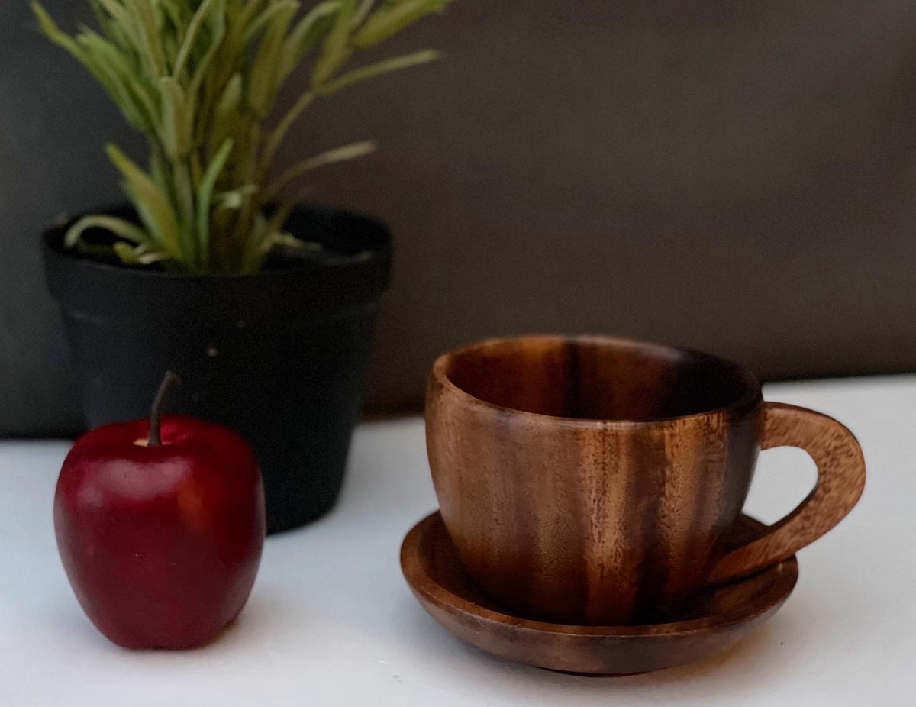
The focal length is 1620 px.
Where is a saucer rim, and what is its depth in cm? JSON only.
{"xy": [582, 630], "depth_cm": 43.7}
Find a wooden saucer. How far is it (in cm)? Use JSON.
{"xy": [591, 643], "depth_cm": 43.3}
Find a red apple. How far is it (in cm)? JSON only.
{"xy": [161, 527], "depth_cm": 45.9}
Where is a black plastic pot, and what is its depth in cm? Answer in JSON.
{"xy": [239, 348], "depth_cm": 53.1}
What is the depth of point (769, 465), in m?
0.638
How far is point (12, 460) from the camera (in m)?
0.632
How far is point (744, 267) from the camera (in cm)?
72.2
